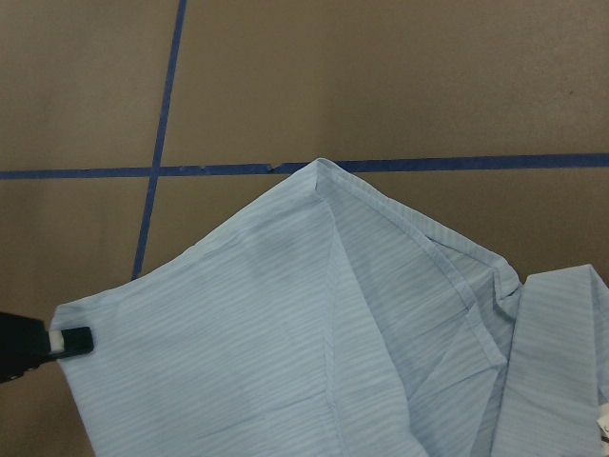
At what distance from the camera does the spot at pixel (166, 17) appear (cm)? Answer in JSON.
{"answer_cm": 47.8}
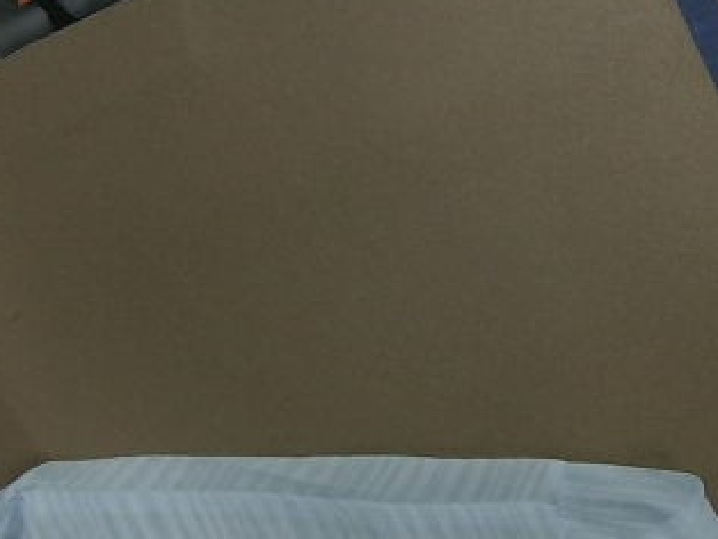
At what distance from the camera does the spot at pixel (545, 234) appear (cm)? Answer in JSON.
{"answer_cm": 28.4}
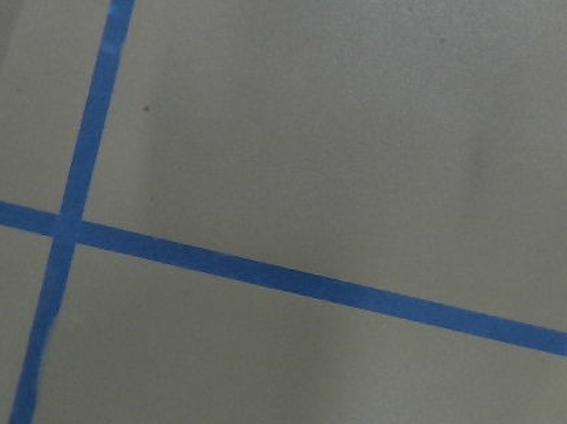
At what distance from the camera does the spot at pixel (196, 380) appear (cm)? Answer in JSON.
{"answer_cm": 27.3}
